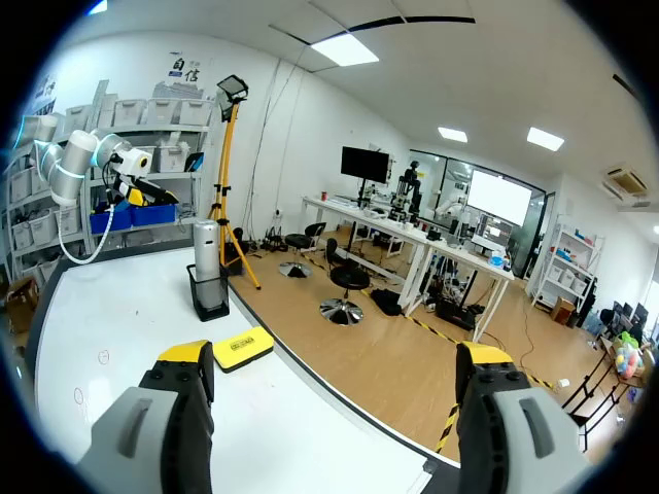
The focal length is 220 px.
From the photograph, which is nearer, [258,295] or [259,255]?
[258,295]

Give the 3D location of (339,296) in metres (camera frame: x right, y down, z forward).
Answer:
(0.041, 0.429, 2.044)

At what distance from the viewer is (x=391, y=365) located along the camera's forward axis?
51.53 inches

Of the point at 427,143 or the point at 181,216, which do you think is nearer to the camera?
the point at 181,216

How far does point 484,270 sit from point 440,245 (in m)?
0.441

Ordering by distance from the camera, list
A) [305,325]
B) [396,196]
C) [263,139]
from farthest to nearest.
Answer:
[396,196]
[263,139]
[305,325]

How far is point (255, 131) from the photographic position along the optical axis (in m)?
2.230

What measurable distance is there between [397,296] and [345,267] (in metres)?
0.700

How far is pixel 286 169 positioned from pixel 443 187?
4.182 meters

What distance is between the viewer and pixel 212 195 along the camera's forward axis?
83.08 inches

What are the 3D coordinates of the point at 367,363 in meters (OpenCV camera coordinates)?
(0.215, 0.750, 1.307)

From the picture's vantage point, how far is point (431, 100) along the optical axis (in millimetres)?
2527

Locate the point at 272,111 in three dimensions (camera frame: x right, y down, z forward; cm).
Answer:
(-79.9, -179.0, 226.8)

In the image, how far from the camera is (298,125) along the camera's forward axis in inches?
104.12

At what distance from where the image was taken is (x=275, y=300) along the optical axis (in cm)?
179.1

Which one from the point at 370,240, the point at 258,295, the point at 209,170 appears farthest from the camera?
the point at 370,240

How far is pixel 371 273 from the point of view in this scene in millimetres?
2731

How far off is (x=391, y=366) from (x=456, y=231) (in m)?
1.959

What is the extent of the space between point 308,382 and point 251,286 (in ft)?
5.766

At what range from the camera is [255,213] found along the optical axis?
2.693 metres

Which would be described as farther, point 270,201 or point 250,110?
point 270,201

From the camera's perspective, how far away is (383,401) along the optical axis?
40.29 inches

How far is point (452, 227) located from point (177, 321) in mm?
2965
